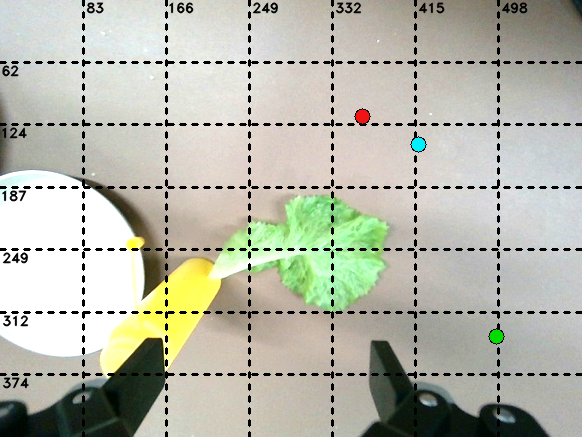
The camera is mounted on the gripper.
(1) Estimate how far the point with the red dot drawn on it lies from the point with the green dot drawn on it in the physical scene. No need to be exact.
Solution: ~276 mm
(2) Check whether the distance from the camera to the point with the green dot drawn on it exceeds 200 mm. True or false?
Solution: true
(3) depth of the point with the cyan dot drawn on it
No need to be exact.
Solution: ~337 mm
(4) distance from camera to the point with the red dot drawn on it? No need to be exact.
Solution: ~334 mm
